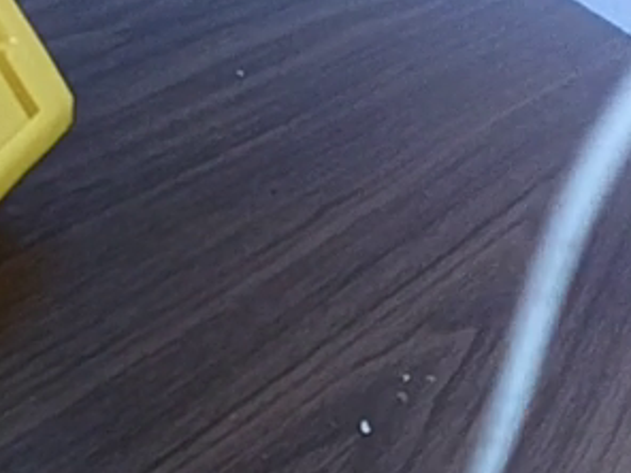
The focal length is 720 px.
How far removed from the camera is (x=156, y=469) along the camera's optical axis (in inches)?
5.86

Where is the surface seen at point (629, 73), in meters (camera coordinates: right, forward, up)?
(0.207, 0.436, 0.109)

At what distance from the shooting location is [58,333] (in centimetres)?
16.7

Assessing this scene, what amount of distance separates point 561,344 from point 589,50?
0.954ft

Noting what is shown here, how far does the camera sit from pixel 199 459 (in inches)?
6.05

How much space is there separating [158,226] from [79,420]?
7.0 centimetres

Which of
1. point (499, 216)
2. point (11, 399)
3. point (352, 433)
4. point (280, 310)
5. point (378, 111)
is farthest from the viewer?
point (378, 111)

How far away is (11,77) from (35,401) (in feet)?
0.272

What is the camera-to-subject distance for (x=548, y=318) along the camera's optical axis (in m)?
0.227

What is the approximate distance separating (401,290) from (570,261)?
8.0 centimetres

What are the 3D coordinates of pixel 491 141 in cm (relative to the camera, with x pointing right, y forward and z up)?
(7.6, 30.2, 4.1)

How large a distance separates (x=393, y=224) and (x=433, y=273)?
0.023 metres

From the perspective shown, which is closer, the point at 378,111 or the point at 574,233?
the point at 574,233

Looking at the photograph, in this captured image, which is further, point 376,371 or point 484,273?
point 484,273

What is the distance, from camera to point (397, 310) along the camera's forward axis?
0.684 ft

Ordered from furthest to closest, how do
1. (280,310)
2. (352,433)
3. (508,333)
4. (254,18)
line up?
1. (254,18)
2. (508,333)
3. (280,310)
4. (352,433)

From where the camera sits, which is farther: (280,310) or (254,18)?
(254,18)

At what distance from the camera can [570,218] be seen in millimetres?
276

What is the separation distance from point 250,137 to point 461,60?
0.154 m

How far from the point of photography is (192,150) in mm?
237

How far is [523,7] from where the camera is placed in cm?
46.1

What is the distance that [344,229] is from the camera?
0.750 feet

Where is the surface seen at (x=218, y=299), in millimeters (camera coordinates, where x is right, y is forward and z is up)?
(-26, 191, -17)
